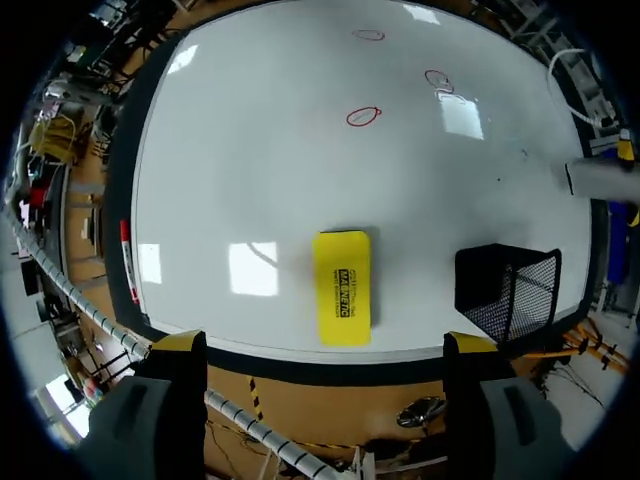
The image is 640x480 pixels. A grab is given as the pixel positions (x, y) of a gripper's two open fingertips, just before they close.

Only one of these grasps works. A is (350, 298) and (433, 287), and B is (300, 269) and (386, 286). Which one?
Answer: B

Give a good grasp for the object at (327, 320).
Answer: [[307, 289], [379, 285]]

